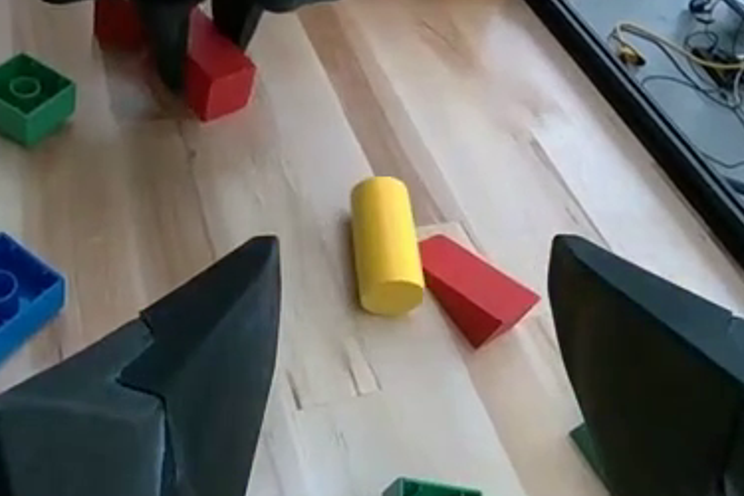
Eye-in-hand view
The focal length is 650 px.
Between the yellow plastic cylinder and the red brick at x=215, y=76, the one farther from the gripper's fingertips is the red brick.
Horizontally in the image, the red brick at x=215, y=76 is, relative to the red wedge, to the left.
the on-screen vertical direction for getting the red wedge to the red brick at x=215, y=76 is up
